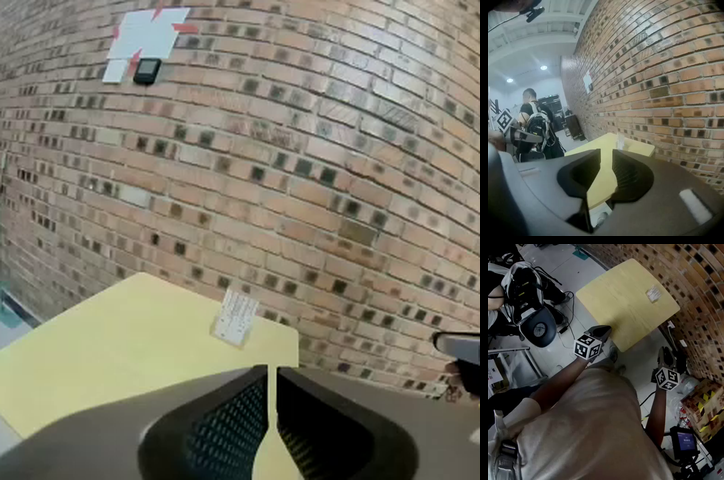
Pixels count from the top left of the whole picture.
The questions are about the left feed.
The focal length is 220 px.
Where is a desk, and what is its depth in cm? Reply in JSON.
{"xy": [107, 354], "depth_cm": 38.3}
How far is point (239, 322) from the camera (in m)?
0.573
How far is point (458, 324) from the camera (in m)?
0.685
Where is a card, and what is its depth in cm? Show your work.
Location: (234, 315)
Edge pixels: (220, 311), (252, 324)
Apparent size = sqrt((252 - 220)^2 + (324 - 311)^2) = 35 px
Physical size ≈ 9.5 cm
Depth = focal length * physical size / apparent size = 220 * 9.5 / 35 = 59.7 cm
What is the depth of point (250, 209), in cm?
65.2
